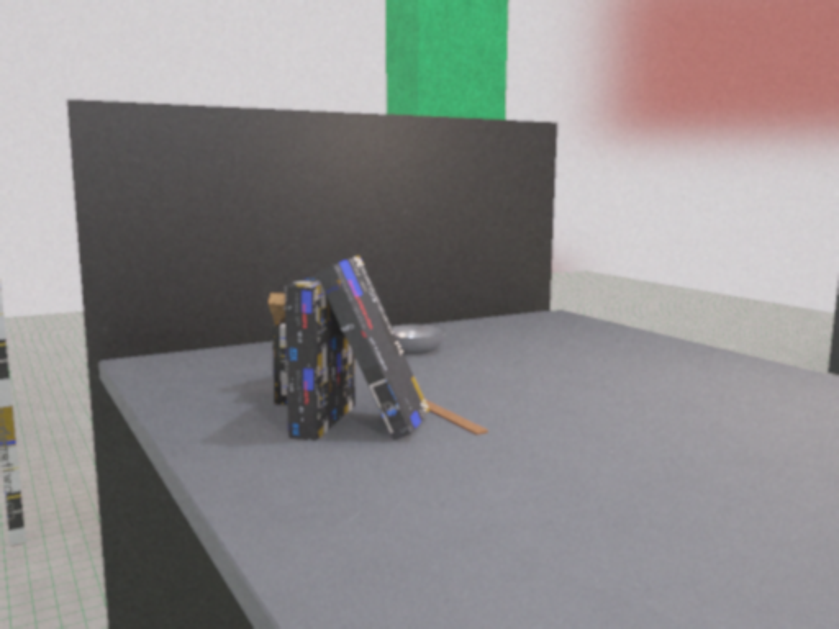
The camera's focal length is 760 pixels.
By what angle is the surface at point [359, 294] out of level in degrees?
65
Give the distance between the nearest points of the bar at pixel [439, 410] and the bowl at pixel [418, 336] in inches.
8.1
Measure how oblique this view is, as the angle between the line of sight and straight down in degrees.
79
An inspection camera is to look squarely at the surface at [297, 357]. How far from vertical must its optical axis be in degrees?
90
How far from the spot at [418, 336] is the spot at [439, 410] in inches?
14.0
